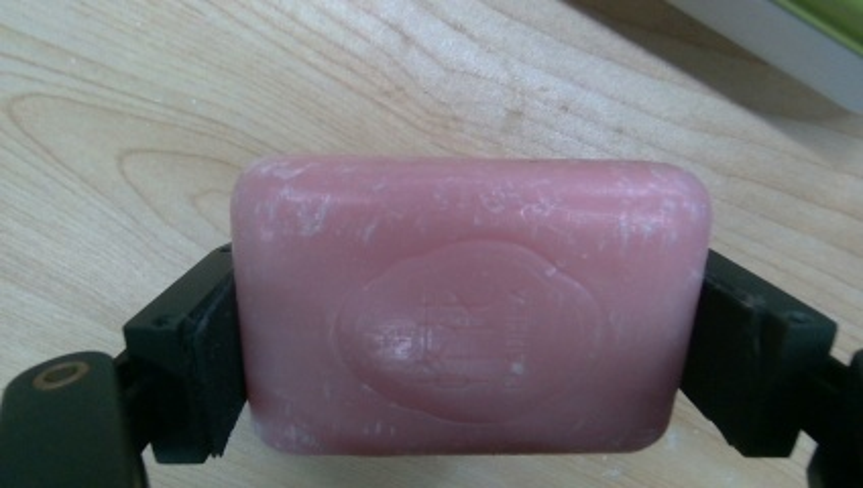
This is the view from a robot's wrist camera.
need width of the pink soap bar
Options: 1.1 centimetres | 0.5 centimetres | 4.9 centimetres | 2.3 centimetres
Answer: 4.9 centimetres
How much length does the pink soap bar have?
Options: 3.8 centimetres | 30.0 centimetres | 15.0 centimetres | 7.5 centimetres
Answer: 7.5 centimetres
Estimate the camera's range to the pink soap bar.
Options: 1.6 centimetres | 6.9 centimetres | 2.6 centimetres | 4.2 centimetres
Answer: 6.9 centimetres
